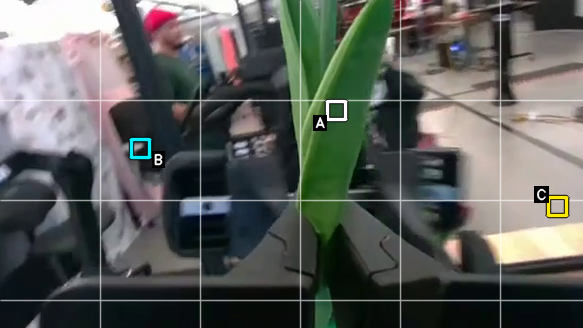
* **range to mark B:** 297cm.
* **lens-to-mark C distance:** 216cm.
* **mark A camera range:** 8cm.
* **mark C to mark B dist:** 305cm.
